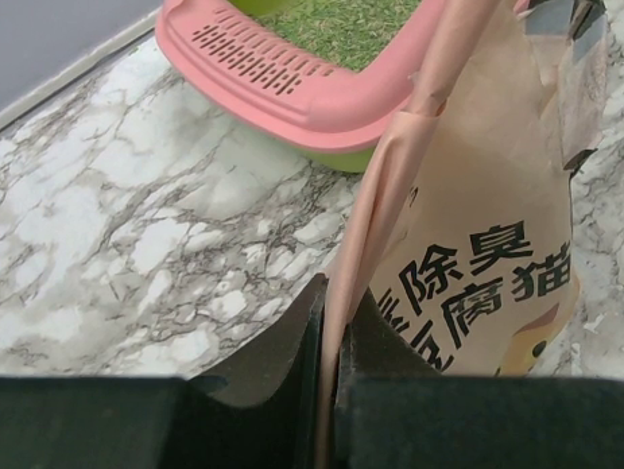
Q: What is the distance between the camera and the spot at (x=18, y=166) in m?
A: 0.572 metres or so.
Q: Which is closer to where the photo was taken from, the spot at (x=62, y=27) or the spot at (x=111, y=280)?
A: It's the spot at (x=111, y=280).
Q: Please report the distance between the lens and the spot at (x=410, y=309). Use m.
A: Around 0.167 metres.
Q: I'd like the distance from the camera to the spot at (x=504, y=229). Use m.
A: Roughly 0.166 metres.
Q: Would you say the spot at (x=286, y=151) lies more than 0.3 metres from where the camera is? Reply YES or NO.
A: YES
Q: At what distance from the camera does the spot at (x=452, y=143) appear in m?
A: 0.136 metres, roughly.
